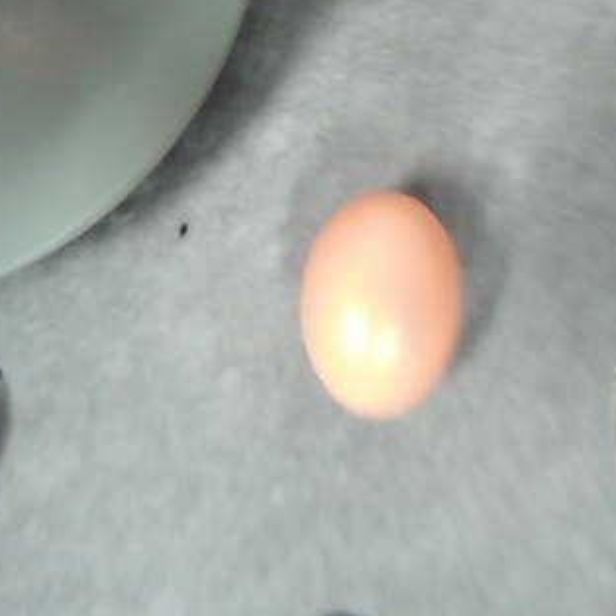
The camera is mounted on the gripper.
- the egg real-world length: 6.0 centimetres
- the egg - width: 4.3 centimetres
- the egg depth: 22.3 centimetres
